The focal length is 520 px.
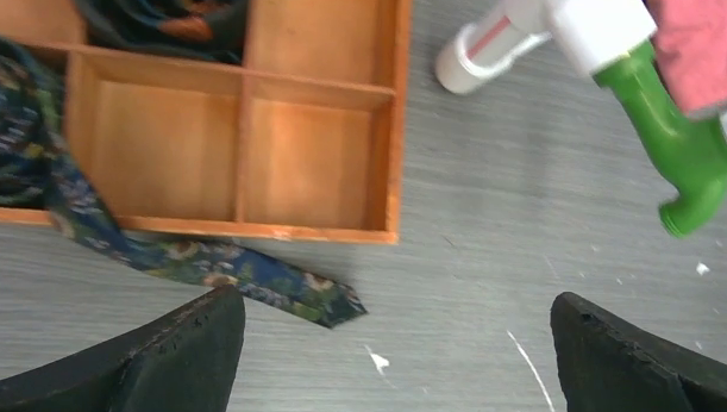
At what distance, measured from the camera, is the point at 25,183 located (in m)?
0.268

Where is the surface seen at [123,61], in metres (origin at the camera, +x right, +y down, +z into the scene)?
(-0.124, -0.075, 0.282)

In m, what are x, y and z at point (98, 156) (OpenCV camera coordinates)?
(-0.152, -0.028, 0.310)

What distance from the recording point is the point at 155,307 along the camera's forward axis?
31.5cm

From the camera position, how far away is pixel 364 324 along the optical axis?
34.0 cm

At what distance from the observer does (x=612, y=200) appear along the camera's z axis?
384 millimetres

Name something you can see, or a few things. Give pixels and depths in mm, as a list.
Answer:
- green tap (708, 142): 210 mm

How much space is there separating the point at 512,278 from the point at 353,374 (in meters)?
0.131

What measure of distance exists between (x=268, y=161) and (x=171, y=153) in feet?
0.185

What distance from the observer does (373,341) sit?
1.114ft

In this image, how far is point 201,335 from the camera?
0.392 ft

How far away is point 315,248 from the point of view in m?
0.337

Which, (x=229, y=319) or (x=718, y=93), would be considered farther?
(x=718, y=93)

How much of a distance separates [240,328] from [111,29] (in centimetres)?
18.0

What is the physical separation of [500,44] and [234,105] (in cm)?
16.3

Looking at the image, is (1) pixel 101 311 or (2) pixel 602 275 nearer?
(1) pixel 101 311

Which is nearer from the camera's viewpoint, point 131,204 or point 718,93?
point 131,204

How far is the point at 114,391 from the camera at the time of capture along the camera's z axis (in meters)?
0.084
